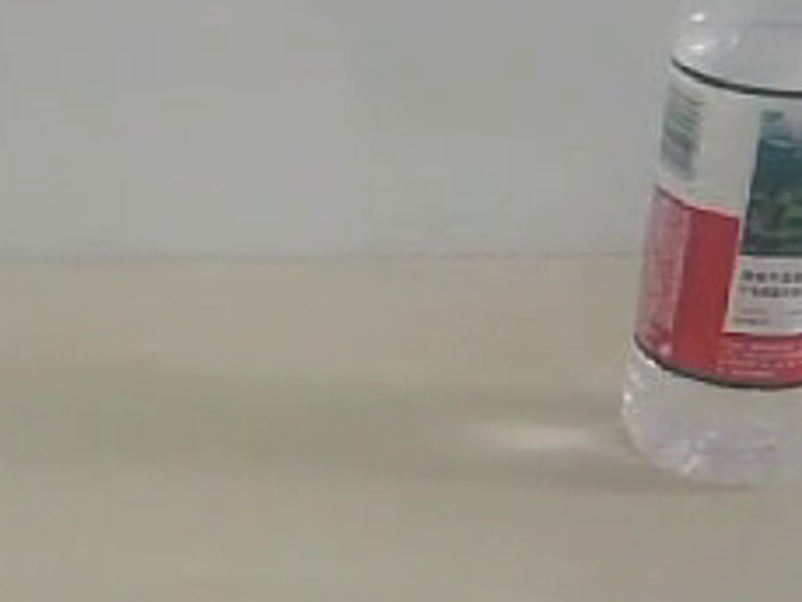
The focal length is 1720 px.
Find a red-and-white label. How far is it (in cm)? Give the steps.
Pixel: (775, 180)
Edges: (742, 387), (785, 96)
Size in pixels = √((785 − 742)² + (387 − 96)²) = 294 px
Physical size ≈ 8.5 cm
Depth = focal length × physical size ÷ size in pixels = 1720 × 8.5 ÷ 294 = 49.7 cm
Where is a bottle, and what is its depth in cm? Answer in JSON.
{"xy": [793, 57], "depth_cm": 46.5}
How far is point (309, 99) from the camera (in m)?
0.639
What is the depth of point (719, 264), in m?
0.494
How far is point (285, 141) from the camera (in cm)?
64.9
